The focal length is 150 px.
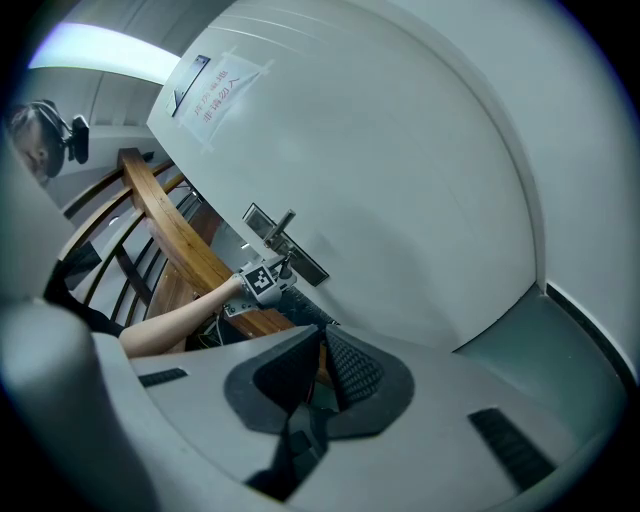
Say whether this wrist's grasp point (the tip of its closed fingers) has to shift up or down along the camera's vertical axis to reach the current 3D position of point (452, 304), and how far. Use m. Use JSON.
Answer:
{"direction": "down", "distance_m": 0.144}

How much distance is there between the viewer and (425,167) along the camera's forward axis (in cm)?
33.0

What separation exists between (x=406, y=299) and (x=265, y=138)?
69.5cm

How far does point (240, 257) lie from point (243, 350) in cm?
322.8

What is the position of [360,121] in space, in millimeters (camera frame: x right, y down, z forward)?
(103, -349, 316)

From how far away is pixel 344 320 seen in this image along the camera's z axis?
0.56 m

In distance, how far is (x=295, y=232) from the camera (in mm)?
458

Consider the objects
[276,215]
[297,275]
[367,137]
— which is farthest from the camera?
[297,275]

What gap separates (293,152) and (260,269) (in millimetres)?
327

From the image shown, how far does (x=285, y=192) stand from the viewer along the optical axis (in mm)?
417

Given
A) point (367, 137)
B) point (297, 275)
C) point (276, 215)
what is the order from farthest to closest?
point (297, 275) > point (276, 215) > point (367, 137)

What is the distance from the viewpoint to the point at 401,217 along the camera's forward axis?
392 millimetres

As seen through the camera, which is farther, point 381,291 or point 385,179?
point 381,291

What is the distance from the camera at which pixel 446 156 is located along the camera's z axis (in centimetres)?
30.5

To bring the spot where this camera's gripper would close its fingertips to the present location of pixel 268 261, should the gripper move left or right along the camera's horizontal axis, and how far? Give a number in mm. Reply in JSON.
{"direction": "left", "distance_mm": 131}

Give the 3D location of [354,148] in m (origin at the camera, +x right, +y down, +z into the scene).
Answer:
(0.087, -0.278, 0.346)

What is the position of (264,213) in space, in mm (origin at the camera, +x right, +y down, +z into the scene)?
(-179, -127, 450)

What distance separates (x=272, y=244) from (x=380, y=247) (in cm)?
33.7

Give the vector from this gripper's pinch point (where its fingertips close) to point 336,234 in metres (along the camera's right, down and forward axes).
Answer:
(0.052, -0.111, 0.334)

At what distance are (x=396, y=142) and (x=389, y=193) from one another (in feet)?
0.46

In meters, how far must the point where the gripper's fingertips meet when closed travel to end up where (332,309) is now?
0.47

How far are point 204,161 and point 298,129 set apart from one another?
36.0 centimetres

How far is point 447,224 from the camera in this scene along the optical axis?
37.3 centimetres

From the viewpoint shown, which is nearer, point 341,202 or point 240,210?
point 341,202

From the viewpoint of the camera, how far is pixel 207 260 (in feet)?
2.14

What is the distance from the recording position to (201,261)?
2.044 ft
